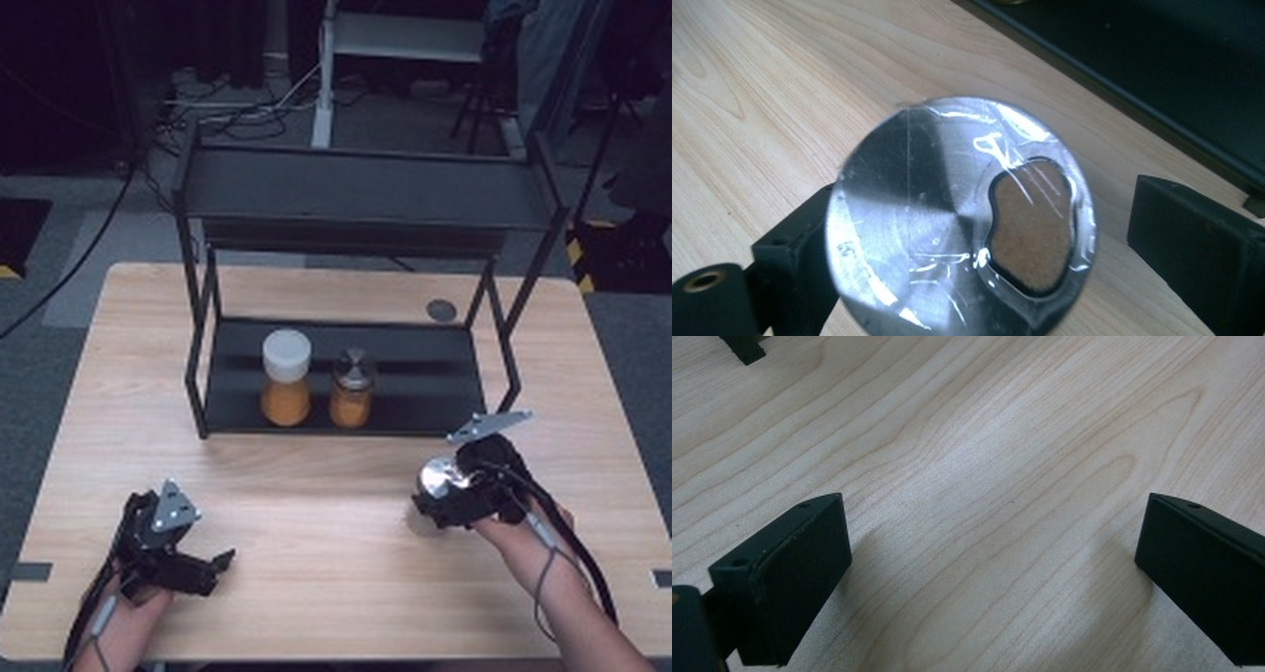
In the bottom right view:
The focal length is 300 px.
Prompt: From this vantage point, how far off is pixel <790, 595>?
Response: I'd estimate 0.062 meters.

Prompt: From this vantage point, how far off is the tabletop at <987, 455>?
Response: I'd estimate 0.124 meters.

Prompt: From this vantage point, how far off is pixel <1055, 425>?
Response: I'd estimate 0.131 meters.

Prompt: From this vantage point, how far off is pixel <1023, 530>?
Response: I'd estimate 0.110 meters.

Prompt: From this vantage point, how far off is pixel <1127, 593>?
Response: I'd estimate 0.101 meters.

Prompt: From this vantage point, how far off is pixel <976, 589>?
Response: I'd estimate 0.101 meters.

